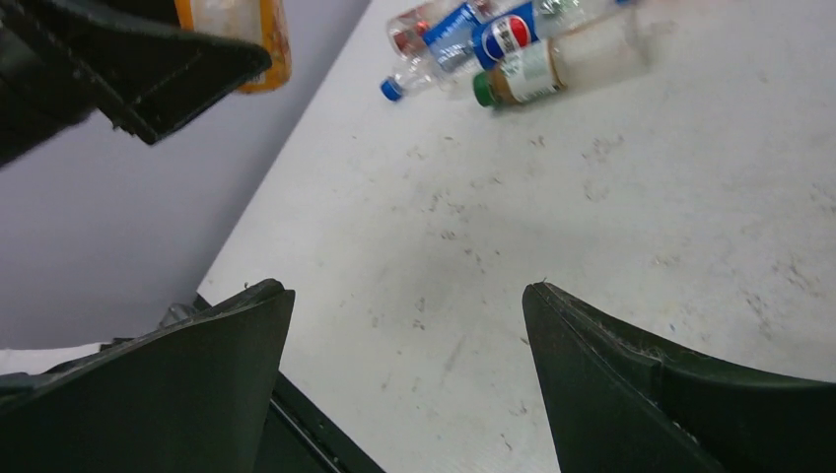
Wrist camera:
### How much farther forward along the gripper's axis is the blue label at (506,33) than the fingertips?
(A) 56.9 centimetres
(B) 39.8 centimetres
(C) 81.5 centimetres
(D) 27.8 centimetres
(B) 39.8 centimetres

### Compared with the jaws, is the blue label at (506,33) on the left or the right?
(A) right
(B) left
(A) right

